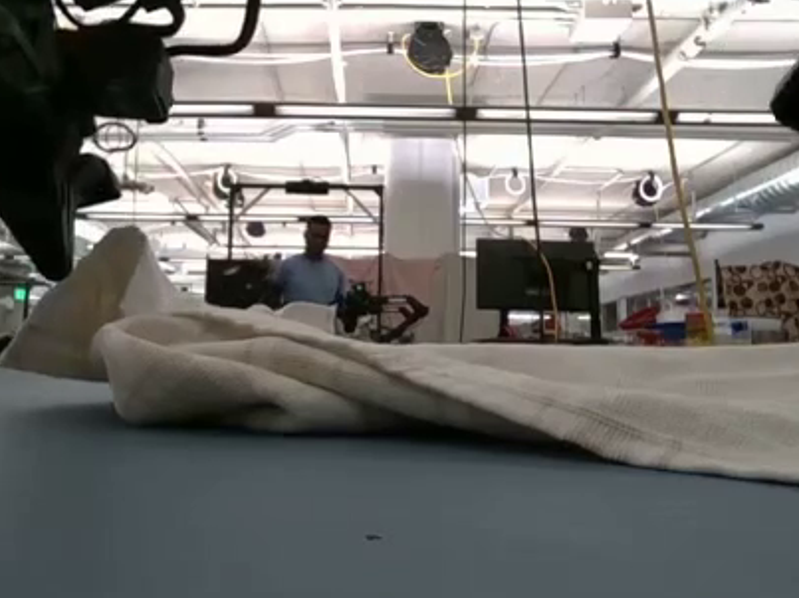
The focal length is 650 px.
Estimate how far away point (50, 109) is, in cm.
32.7
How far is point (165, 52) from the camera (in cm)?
36.3
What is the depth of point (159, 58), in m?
0.355
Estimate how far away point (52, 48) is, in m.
0.339
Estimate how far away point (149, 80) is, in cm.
34.7
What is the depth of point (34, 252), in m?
0.331
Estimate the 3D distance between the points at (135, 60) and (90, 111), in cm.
5.7
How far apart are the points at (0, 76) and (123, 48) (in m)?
0.064
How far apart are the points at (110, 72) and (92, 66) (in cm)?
1.0
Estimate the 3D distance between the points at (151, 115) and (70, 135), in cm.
6.2
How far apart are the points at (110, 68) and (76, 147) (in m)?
0.046
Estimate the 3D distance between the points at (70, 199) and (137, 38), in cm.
9.4
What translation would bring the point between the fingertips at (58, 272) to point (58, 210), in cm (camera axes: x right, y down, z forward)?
0.2, -3.2, -0.4
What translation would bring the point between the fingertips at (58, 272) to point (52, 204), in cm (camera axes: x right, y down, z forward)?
-0.1, -3.5, -0.4
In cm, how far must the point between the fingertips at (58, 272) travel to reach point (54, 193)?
4.1
